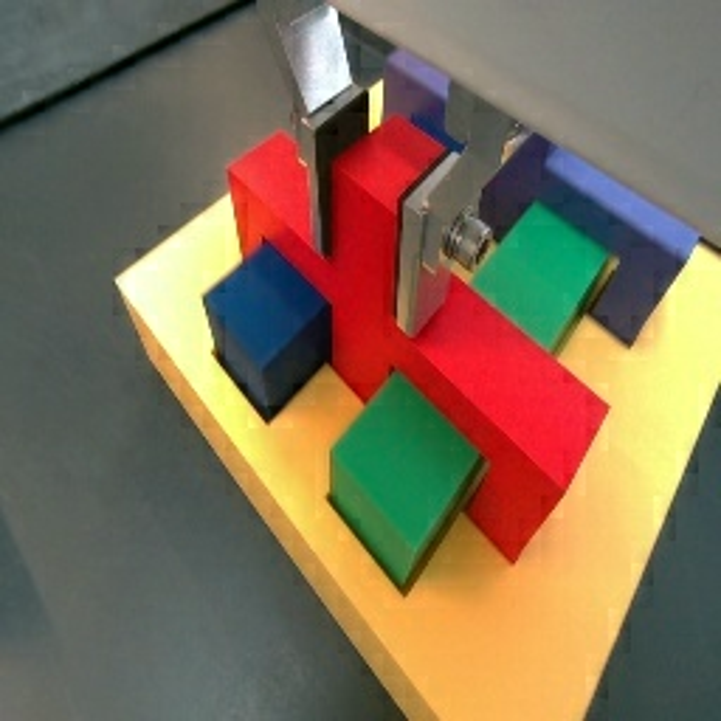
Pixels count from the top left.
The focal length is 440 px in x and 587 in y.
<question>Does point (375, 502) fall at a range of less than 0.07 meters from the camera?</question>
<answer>Nope</answer>
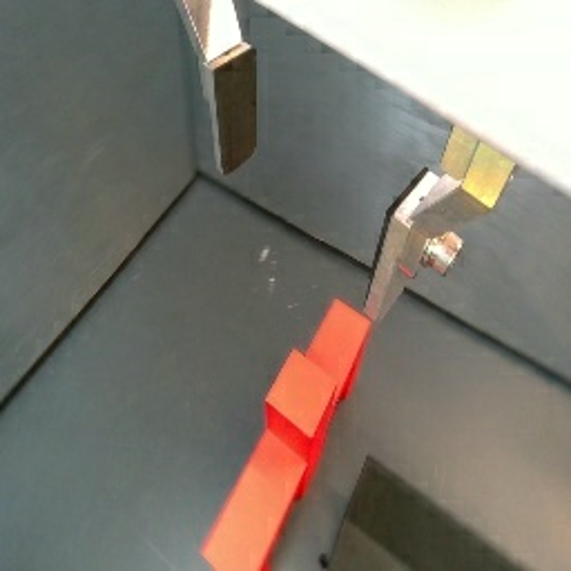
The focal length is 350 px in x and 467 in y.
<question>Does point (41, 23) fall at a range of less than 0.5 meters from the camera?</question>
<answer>Yep</answer>
